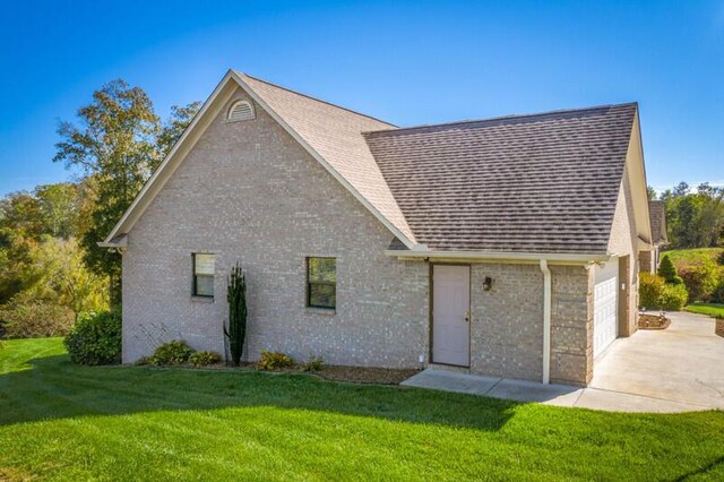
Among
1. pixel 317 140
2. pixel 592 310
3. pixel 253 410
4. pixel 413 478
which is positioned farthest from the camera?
pixel 317 140

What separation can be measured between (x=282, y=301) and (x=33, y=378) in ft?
24.5

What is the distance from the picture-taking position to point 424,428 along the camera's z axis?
26.7 ft

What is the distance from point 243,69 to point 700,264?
34791 millimetres

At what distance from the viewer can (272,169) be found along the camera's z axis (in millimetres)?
14453

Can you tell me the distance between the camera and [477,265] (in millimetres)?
11633

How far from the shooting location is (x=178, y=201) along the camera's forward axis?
16312mm

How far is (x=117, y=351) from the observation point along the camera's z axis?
59.5 ft

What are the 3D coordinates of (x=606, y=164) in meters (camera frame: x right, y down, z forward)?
(5.84, -1.82, 12.02)

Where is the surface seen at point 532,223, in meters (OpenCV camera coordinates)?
(3.86, -0.40, 11.43)

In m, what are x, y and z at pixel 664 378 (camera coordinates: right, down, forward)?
(6.68, 3.03, 11.12)

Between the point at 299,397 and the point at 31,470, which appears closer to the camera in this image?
the point at 31,470

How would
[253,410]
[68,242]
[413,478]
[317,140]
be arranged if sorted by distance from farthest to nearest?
[68,242], [317,140], [253,410], [413,478]

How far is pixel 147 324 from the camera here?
1698 cm

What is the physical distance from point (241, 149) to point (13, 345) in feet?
61.4

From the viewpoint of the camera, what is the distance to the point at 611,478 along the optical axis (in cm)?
645

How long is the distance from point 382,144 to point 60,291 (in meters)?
27.3

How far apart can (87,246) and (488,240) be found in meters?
22.3

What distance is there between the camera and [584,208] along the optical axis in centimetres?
1117

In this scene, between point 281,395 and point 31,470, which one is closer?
point 31,470

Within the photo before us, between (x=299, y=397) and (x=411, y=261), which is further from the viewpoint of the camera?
(x=411, y=261)

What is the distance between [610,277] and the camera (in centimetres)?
1460

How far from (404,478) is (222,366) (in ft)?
30.8
